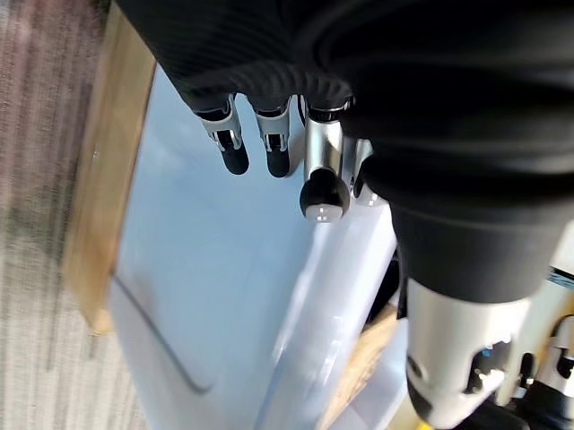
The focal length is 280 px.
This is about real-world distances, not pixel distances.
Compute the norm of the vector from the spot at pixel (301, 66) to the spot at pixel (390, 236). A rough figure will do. I'd say 11 cm.
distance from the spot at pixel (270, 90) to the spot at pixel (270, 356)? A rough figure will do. Around 16 cm.
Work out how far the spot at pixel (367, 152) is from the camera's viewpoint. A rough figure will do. Roughly 13 cm.
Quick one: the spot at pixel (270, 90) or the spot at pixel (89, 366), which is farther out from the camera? Looks like the spot at pixel (89, 366).
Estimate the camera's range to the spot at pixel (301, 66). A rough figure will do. Approximately 7 cm.
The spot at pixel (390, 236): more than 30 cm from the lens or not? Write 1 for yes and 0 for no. 0
